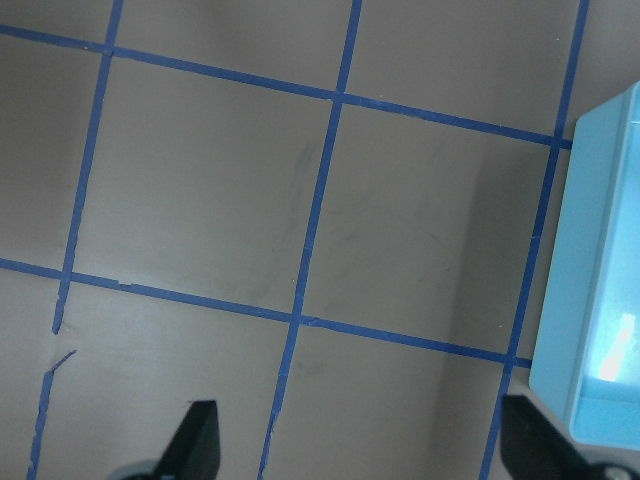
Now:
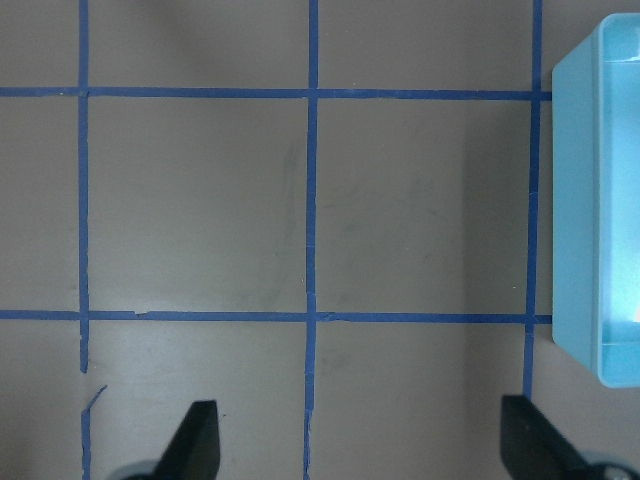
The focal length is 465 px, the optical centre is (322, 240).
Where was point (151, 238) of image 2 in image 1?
[149, 210]
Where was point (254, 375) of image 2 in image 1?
[227, 367]
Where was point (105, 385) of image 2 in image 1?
[74, 350]
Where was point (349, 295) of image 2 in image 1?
[337, 304]
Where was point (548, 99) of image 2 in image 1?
[567, 148]
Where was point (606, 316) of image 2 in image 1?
[585, 370]
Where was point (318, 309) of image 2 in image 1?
[304, 312]
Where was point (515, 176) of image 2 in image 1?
[521, 217]
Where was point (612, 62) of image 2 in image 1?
[635, 124]
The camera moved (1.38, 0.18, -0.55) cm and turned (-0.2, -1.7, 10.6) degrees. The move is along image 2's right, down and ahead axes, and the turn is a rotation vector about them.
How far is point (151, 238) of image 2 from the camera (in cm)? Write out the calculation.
Match in image 1: (149, 210)
Lens distortion: small
With the camera's turn undone = (149, 210) rotated by (0.2, 1.7, -10.6) degrees = (162, 239)
Shift in x = 162 - 151 = 11 px
Pixels from centre = 162 - 322 = -160 px
Depth = (focal length · move right - pixels from centre · move ahead) / shift = (465 · 1.38 - (-160) · (-0.55)) / 11 = (641.7 - 88) / 11 = 553.7 / 11 = 50.3 cm
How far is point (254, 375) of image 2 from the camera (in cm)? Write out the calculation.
Match in image 1: (227, 367)
Lens distortion: small
With the camera's turn undone = (227, 367) rotated by (0.2, 1.7, -10.6) degrees = (266, 379)
Shift in x = 266 - 254 = 12 px
Pixels from centre = 266 - 322 = -56 px
Depth = (focal length · move right - pixels from centre · move ahead) / shift = (465 · 1.38 - (-56) · (-0.55)) / 12 = (641.7 - 30.8) / 12 = 610.9 / 12 = 50.9 cm
